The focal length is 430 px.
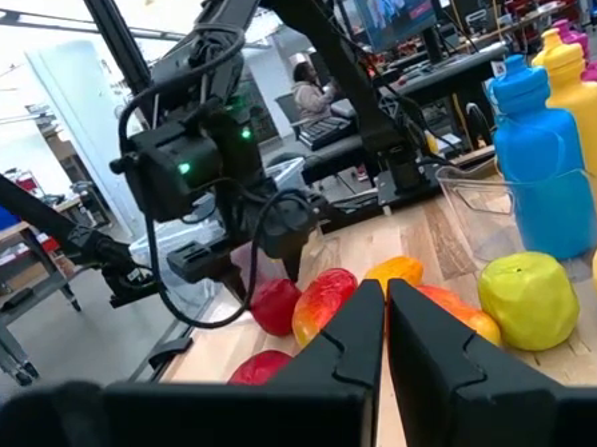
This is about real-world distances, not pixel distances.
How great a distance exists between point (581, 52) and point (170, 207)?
16.02 inches

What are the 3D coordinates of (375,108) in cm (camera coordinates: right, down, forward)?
(12.3, -18.1, 66.9)

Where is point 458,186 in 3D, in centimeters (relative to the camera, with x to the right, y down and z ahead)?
(17.4, -4.1, 45.1)

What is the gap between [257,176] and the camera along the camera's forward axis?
0.429 meters

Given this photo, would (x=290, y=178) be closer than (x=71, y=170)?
Yes

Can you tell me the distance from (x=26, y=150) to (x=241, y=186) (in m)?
5.391

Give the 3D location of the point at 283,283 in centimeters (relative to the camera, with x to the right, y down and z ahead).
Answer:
(-1.6, 7.0, 50.7)

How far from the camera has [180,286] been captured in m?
0.588

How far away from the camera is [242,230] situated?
17.49 inches

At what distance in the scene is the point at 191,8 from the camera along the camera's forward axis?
197.91 inches

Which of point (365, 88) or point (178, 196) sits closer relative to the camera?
point (178, 196)

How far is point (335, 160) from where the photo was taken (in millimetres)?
1179

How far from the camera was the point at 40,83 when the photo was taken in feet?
12.383

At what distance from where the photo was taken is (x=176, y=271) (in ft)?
1.414

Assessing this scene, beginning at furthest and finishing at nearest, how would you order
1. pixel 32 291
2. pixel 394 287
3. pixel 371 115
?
pixel 32 291
pixel 371 115
pixel 394 287

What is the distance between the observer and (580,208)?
0.370 metres

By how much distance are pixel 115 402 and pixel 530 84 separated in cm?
38.9

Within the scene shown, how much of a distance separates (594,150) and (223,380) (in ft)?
1.501

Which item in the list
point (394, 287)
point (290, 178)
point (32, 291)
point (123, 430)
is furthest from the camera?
point (32, 291)

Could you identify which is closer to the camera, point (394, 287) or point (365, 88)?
point (394, 287)

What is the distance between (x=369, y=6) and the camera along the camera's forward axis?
1258mm

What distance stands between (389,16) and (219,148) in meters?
0.984

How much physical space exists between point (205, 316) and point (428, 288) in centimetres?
35.5
